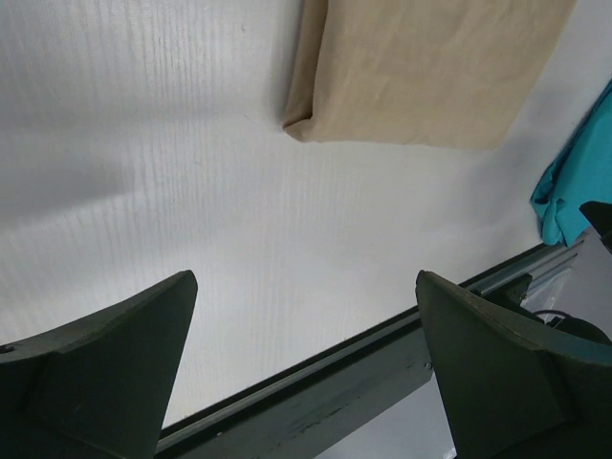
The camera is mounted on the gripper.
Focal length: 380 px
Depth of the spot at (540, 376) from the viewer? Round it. ~7 cm
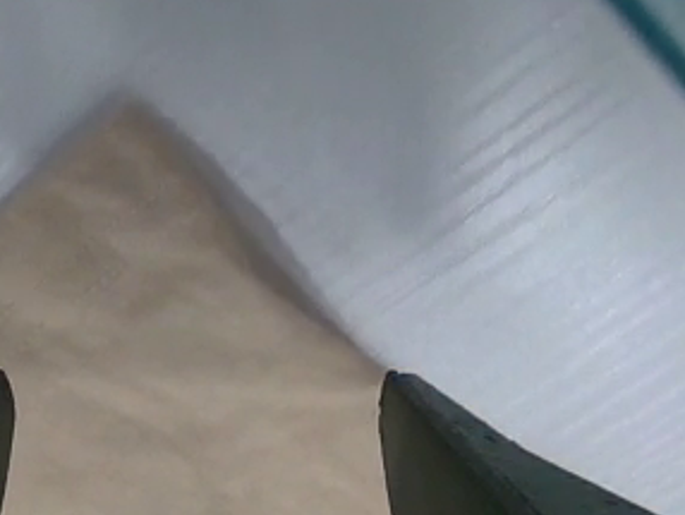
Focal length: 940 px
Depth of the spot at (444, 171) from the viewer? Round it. ~17 cm
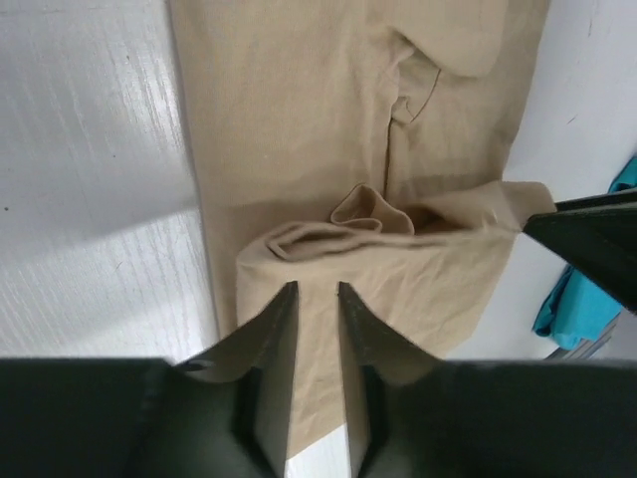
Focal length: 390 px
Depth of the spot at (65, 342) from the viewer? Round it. ~16 cm
